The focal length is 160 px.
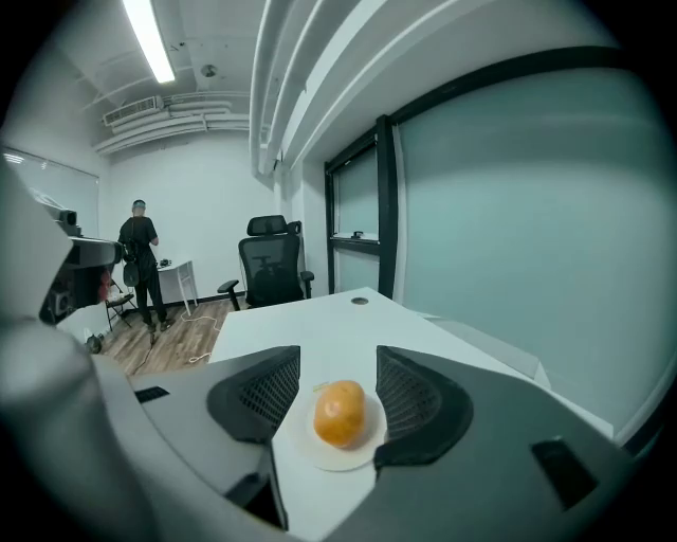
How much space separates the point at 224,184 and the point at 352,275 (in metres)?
2.424

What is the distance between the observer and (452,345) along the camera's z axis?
13.60 inches

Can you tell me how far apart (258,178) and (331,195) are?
1.522 meters

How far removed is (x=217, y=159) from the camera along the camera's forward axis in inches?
74.65

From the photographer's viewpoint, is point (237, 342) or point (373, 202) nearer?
point (237, 342)

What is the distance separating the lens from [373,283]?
4.343 ft

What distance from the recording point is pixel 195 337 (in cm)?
137.7

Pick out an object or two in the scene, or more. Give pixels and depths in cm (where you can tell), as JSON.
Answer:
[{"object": "person", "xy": [143, 267]}, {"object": "food", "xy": [340, 413], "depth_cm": 17.1}]

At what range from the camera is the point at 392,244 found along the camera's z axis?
39.90 inches

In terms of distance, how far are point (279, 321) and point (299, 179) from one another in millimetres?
1675

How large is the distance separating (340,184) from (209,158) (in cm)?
223.0

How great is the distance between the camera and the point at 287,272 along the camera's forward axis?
4.388 feet

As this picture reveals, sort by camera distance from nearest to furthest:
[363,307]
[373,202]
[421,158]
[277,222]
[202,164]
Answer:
1. [363,307]
2. [421,158]
3. [373,202]
4. [277,222]
5. [202,164]

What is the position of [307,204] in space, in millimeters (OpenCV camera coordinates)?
(-331, -678, 1660)

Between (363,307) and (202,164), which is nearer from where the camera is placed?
(363,307)

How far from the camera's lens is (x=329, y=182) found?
5.419 ft

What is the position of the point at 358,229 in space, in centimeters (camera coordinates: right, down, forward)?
(18.7, -34.9, 144.2)

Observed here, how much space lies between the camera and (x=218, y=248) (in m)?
2.196
